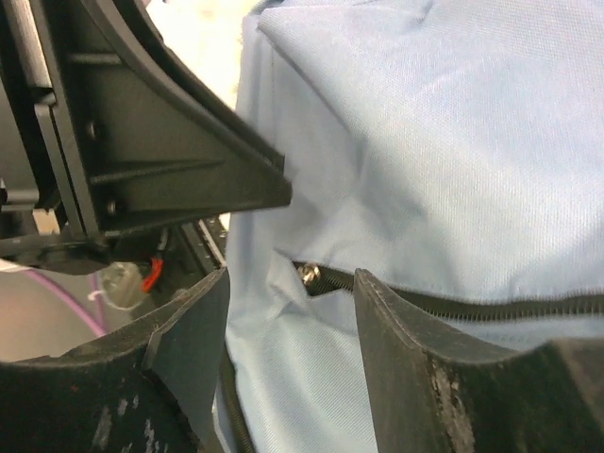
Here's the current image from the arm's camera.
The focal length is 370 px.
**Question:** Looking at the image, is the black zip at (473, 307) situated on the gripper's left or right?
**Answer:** That's right.

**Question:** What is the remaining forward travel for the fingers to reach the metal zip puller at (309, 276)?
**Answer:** Estimated 1.9 cm.

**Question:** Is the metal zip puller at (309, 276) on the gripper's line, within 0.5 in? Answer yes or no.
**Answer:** No

